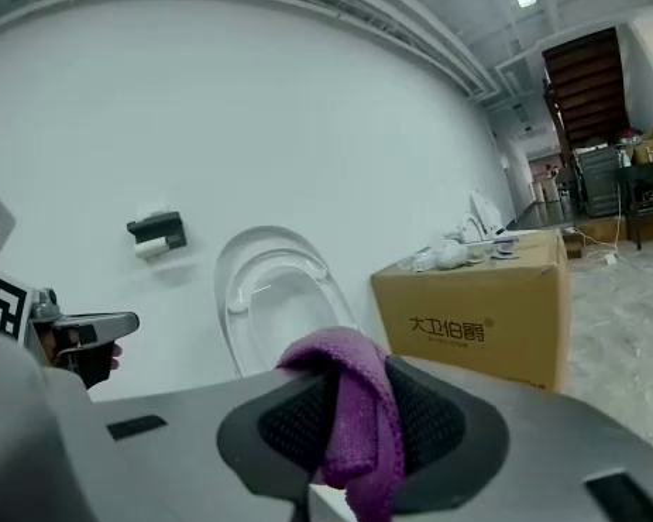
The z-distance from the camera to point <240, 353> is 48.1cm.
The distance from the camera to point <319, 137> comes out to 97.9cm.
Going straight from point <351, 140> to point <319, 137> covers 20.9cm.
In this image, the depth of point <412, 58> is roughly 154.7cm.
Judging by eye, point <370, 189> is 111.1cm from the camera.
The Euclidean distance from point <505, 367> to point <412, 58> measures 270.7cm.
The estimated depth of point <185, 191> from the camera is 70.1cm.
